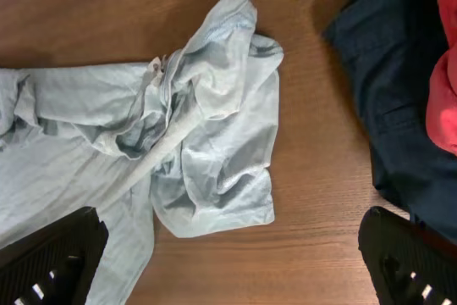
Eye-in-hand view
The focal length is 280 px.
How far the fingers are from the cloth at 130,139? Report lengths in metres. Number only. 0.236
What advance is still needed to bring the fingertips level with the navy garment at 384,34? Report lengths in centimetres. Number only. 15.5
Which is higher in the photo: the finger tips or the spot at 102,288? the finger tips
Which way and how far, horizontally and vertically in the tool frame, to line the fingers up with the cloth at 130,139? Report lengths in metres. left: 0.111 and down: 0.041
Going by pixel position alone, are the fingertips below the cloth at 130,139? yes
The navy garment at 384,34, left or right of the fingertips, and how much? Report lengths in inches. right: 4.6
